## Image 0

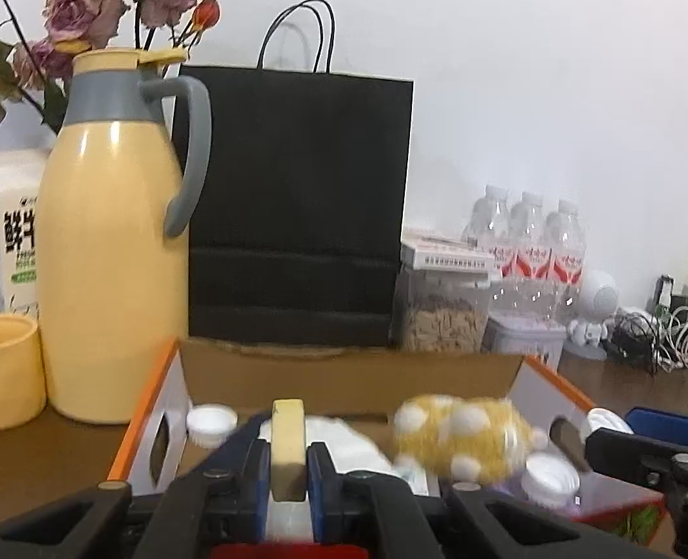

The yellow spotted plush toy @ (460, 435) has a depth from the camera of 274 mm.
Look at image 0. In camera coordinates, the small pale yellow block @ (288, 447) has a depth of 127 mm.
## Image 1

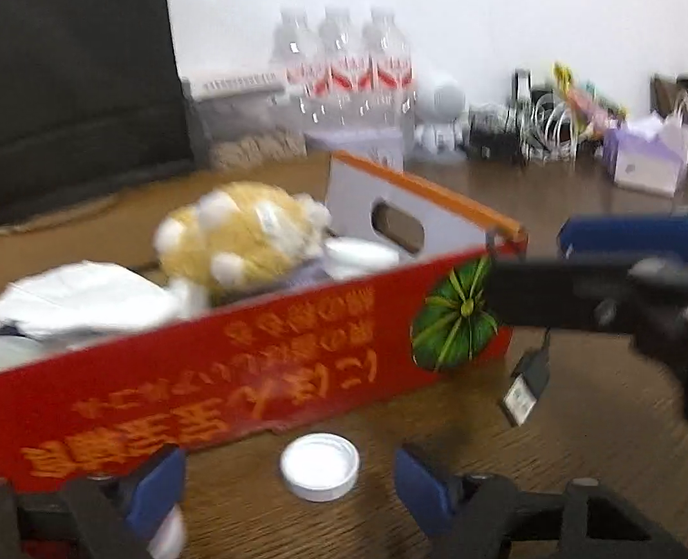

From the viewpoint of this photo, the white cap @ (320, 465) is 176 mm away.
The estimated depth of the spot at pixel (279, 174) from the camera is 388 mm.
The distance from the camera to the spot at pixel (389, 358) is 209 mm.
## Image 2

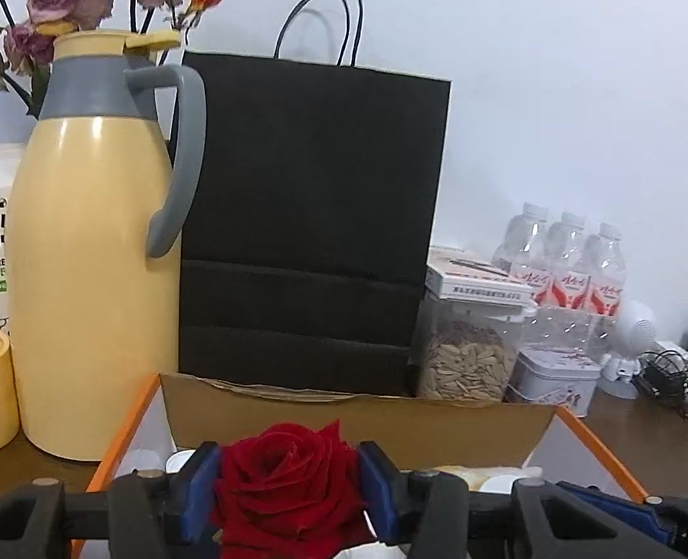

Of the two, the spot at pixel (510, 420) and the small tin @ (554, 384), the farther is the small tin @ (554, 384).
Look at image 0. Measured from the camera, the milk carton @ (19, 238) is 391 mm away.
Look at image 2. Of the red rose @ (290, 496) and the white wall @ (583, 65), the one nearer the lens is the red rose.
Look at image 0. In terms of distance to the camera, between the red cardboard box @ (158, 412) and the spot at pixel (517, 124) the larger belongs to the spot at pixel (517, 124).
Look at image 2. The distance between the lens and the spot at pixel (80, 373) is 293 mm.
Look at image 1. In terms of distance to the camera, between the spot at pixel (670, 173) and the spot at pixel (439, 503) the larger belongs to the spot at pixel (670, 173).
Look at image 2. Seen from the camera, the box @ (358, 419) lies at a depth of 347 mm.
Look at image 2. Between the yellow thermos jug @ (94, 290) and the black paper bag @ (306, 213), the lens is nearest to the yellow thermos jug.
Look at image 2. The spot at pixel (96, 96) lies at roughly 276 mm from the camera.
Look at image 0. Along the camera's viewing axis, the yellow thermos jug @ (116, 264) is 341 mm out.
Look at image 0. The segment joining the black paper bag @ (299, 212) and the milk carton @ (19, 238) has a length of 293 mm.
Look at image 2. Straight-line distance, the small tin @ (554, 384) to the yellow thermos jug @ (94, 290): 464 mm.
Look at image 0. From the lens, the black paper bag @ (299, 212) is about 512 mm away.
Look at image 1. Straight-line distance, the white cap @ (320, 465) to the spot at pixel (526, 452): 90 mm.
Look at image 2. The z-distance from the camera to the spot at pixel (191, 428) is 334 mm.
